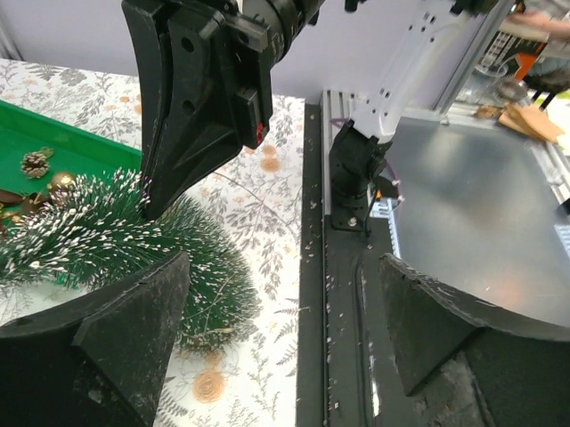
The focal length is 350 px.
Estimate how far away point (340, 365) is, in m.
0.479
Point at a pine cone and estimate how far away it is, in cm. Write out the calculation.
Location: (36, 163)
Edge pixels: (37, 150), (37, 178)
Apparent span = 178 - 150 = 28 px
Physical span: about 4.9 cm
Depth = focal length * physical span / apparent span = 350 * 4.9 / 28 = 61.3 cm
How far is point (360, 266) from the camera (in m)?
0.573
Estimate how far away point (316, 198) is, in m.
0.656
